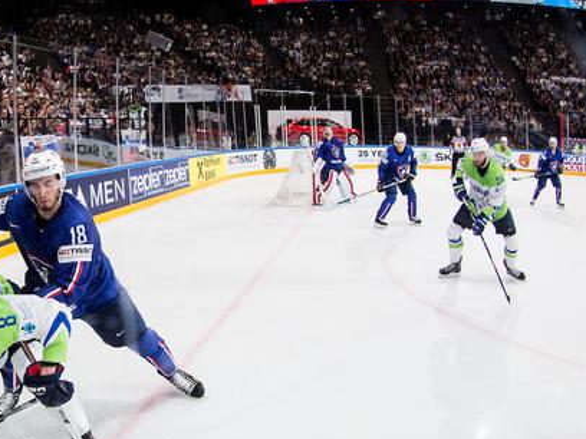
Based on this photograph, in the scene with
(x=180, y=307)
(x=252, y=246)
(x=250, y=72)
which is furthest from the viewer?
(x=250, y=72)

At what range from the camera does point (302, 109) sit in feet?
74.3

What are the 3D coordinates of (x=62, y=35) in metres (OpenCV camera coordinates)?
(-9.57, -7.67, 24.91)

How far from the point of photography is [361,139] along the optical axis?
23.2m

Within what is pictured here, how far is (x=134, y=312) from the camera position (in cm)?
365

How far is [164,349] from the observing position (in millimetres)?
3835

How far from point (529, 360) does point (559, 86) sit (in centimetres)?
2688

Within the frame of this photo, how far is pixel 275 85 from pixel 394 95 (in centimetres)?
597

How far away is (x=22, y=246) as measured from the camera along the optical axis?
337 centimetres

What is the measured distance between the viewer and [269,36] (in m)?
29.2

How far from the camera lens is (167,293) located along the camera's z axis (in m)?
6.48

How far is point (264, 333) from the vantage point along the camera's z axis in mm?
5233

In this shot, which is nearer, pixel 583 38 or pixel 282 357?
pixel 282 357

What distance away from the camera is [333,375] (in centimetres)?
437

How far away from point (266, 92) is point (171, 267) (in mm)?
14727

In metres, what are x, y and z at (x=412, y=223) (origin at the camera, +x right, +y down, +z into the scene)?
(2.17, 0.06, 10.73)

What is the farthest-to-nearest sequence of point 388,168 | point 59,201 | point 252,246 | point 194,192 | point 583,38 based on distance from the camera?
point 583,38, point 194,192, point 388,168, point 252,246, point 59,201

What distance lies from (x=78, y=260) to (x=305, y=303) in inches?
131

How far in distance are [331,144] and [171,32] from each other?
17.7 m

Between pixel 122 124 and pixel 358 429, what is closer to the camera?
pixel 358 429

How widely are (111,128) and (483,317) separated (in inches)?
340

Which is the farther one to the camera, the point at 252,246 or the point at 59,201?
the point at 252,246

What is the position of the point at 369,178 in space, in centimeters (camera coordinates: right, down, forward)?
(236, -126, 1827)
